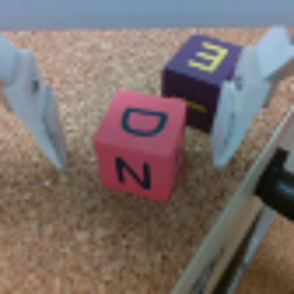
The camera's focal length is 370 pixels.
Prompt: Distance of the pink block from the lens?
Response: The camera is 0.156m from the pink block.

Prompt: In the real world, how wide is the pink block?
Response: Just about 0.036m.

